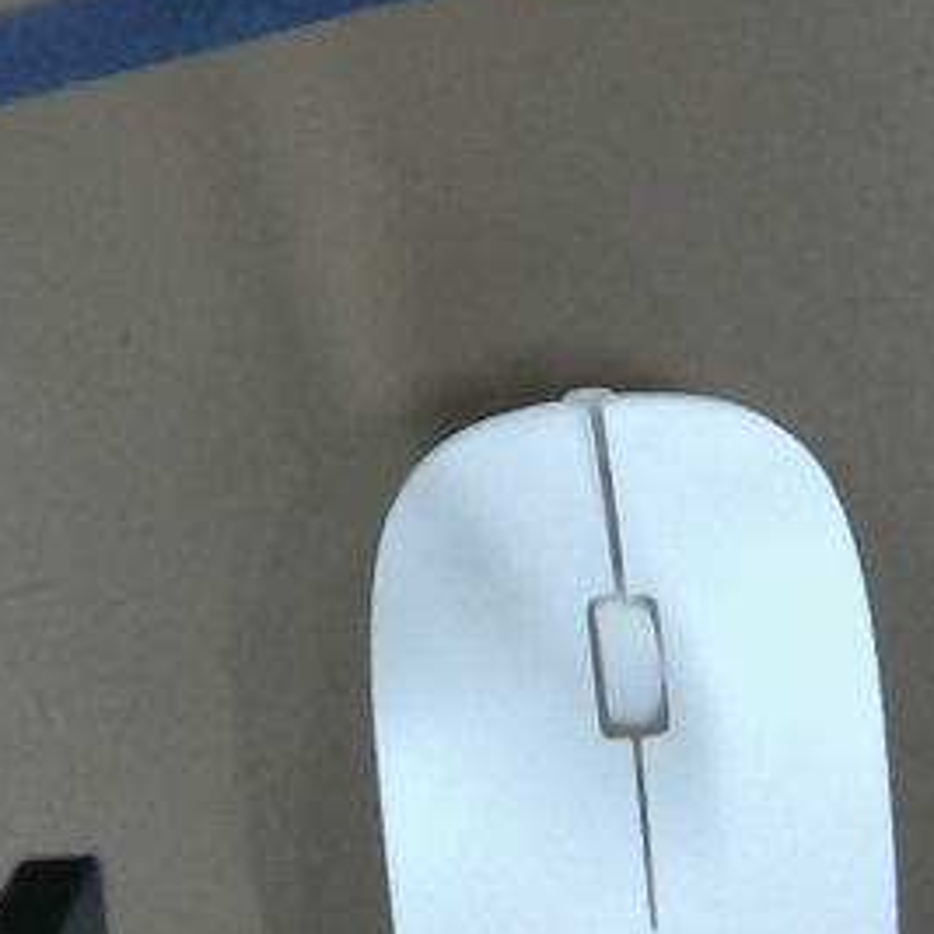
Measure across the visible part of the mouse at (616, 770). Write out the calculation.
Real span ≈ 6.0 cm
Edge pixels: (377, 778), (887, 761)
Apparent span = √((887 - 377)² + (778 - 761)²) = 510 px
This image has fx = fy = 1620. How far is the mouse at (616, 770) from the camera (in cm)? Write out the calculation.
Depth = focal length × real span / apparent span = 1620 × 6.0 / 510 = 19.1 cm
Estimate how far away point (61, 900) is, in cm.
13.5
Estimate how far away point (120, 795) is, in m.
0.20
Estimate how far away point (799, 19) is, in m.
0.19
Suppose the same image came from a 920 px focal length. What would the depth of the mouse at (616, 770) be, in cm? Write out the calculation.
Depth = focal length × real span / apparent span = 920 × 6.0 / 510 = 10.8 cm
